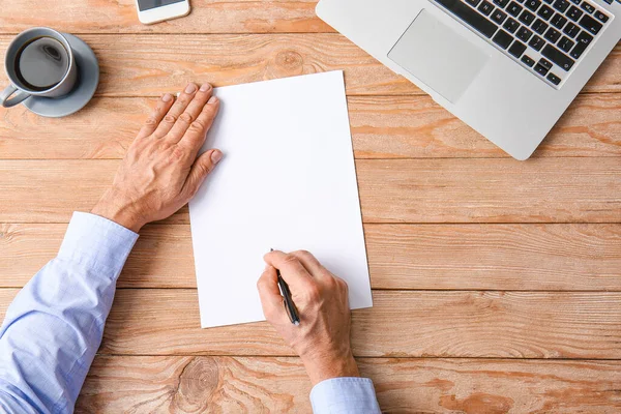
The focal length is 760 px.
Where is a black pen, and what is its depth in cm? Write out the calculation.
Pixel: (288, 299)
Opposite edges: (270, 248), (296, 325)
Apparent span = √((296 − 270)² + (325 − 248)²) = 81 px
Physical span ≈ 9.4 cm
Distance from the camera = focal length × physical span / apparent span = 760 × 9.4 / 81 = 88.2 cm
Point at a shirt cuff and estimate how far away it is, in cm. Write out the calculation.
Pixel: (97, 243)
Opposite edges: (65, 235), (129, 252)
Apparent span = √((129 − 65)² + (252 − 235)²) = 66 px
Physical span ≈ 8.1 cm
Distance from the camera = focal length × physical span / apparent span = 760 × 8.1 / 66 = 93.3 cm
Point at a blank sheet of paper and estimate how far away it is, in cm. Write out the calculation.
Pixel: (276, 194)
Opposite edges: (243, 322), (307, 76)
Apparent span = √((307 − 243)² + (322 − 76)²) = 254 px
Physical span ≈ 31.4 cm
Distance from the camera = focal length × physical span / apparent span = 760 × 31.4 / 254 = 94.0 cm
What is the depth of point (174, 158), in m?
0.935
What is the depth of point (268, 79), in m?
0.954
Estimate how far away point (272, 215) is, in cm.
93.5
